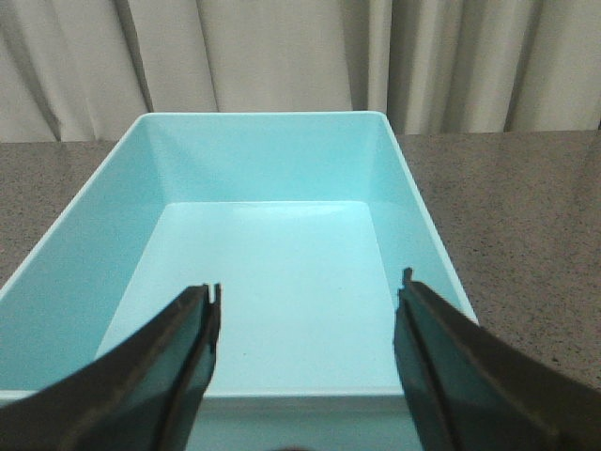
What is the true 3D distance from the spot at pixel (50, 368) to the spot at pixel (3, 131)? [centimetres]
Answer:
49 centimetres
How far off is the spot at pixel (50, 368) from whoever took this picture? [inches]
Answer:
11 inches
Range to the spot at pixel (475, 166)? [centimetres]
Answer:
57 centimetres
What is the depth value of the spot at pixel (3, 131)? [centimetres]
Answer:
64 centimetres
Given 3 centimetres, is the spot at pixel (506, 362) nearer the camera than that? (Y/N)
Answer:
N
